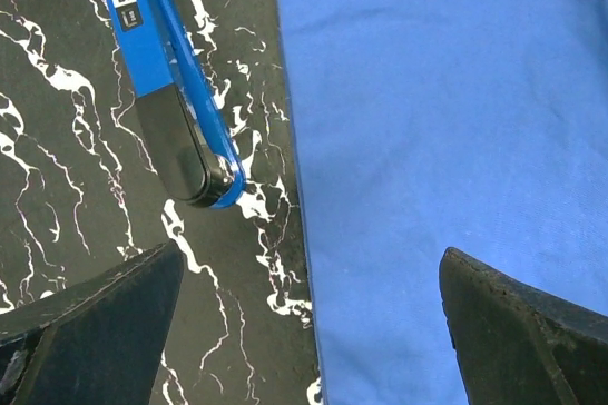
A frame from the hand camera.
<question>How far would the fingers have to move in a straight line to touch the blue cloth at pixel (482, 91)? Use inches.</question>
<answer>7.0 inches</answer>
